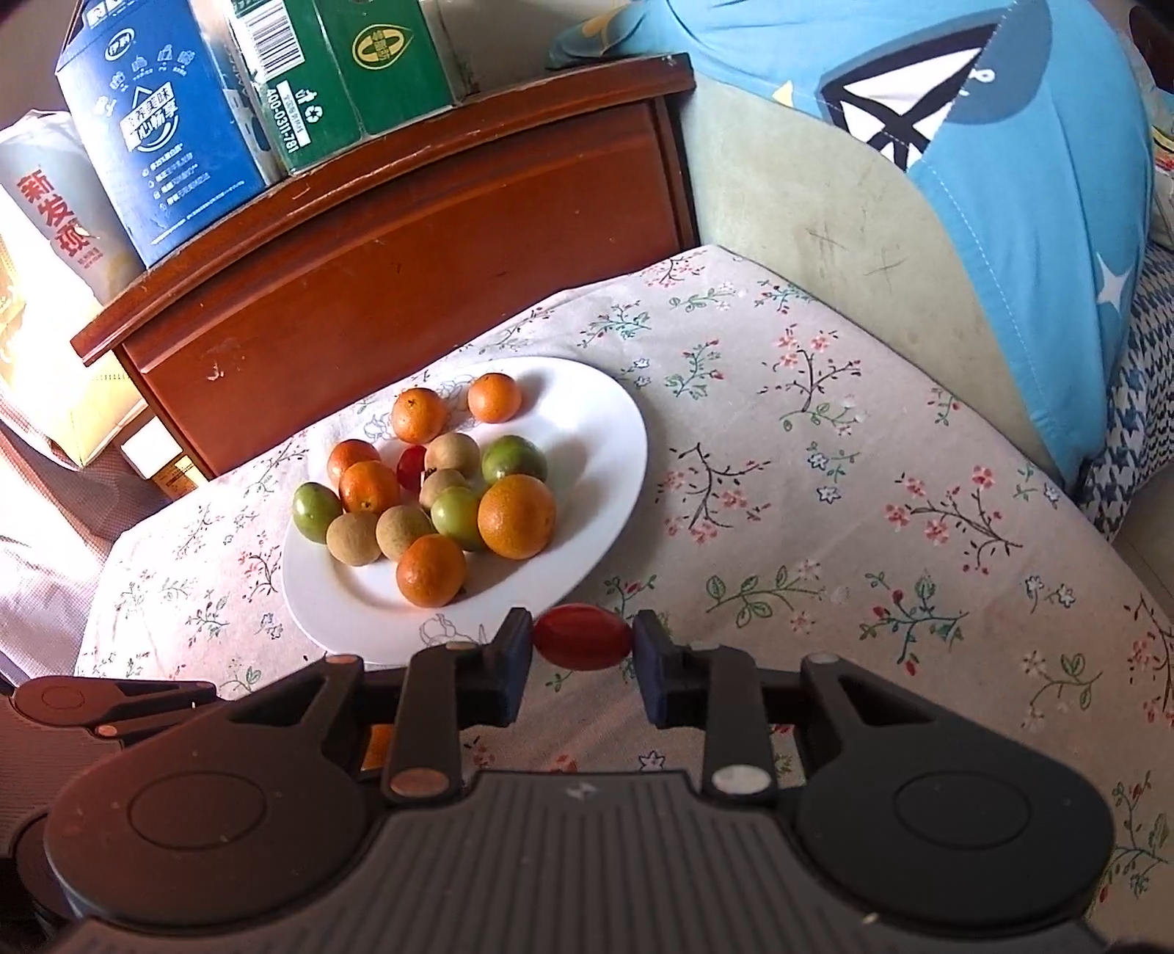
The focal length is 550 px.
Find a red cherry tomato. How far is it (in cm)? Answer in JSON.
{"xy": [580, 637], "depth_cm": 13.2}
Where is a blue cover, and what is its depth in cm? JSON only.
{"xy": [976, 130], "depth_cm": 12.9}
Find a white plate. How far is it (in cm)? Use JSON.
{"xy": [585, 422], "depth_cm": 27.7}
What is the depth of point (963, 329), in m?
0.193
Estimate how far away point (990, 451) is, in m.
0.189
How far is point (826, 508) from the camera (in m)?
0.205
